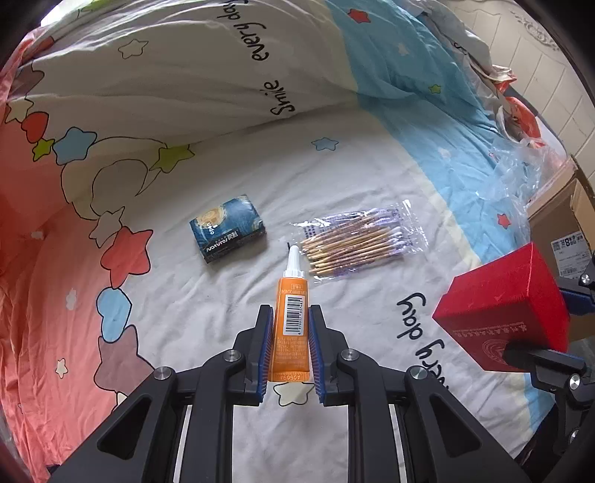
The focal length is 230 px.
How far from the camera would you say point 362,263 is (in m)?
0.208

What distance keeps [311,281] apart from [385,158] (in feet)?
0.637

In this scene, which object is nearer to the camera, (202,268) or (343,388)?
(343,388)

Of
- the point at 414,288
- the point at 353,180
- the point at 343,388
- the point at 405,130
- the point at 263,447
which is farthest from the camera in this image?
the point at 405,130

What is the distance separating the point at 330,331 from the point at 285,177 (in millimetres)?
196

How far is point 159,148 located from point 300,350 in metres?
0.311

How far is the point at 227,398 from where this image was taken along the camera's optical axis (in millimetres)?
61

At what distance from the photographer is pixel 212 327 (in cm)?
18.9

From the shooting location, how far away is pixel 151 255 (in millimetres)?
217

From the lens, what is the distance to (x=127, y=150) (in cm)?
22.3

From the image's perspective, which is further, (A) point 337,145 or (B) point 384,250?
(A) point 337,145

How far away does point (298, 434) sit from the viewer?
0.151 meters

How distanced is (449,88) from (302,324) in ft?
1.715

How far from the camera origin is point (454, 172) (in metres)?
0.261

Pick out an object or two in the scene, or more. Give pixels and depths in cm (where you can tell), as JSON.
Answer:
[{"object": "cardboard box", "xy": [558, 223]}, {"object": "bed sheet", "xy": [224, 315], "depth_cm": 19.3}, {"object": "red box", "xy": [502, 301]}, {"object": "orange tube", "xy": [291, 326], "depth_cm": 11.2}, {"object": "blue tissue pack", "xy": [227, 229], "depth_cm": 20.2}]

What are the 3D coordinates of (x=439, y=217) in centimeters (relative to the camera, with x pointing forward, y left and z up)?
(23.1, -18.2, 4.4)

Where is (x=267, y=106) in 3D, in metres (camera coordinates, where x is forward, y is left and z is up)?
(0.252, 0.028, 0.191)

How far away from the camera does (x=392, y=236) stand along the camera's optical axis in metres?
0.214
